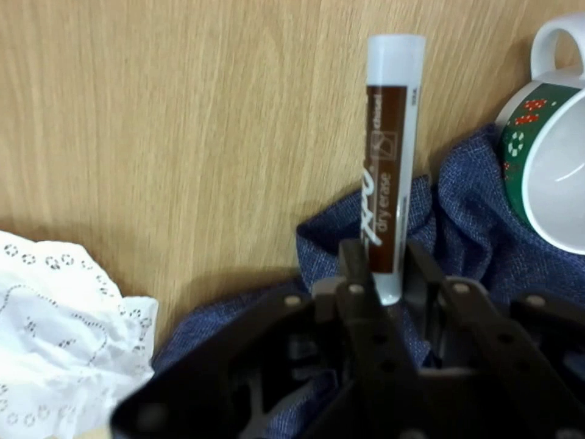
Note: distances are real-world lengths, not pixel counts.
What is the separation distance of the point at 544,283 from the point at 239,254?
25.5cm

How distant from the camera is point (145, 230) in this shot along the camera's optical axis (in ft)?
1.243

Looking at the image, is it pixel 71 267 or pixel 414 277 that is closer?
pixel 414 277

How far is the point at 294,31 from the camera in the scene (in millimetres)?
317

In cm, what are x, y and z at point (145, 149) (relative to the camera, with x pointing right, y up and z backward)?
(-11.4, 5.4, -35.2)

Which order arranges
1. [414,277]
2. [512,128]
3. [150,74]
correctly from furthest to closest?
[150,74], [512,128], [414,277]

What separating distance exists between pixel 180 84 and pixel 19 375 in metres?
0.317

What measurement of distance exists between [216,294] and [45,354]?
6.64 inches

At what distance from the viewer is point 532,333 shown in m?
0.115

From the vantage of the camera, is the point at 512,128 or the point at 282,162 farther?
the point at 282,162

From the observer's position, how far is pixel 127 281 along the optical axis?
0.398 metres

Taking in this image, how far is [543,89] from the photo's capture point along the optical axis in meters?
0.288

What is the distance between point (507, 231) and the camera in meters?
0.375

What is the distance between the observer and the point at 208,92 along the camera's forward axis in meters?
0.334

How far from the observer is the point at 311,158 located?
14.00 inches

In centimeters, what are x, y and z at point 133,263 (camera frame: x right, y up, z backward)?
(-13.8, -3.8, -39.1)

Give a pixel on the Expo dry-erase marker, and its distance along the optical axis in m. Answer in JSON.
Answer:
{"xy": [390, 139], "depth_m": 0.138}

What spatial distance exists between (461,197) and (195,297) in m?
0.243
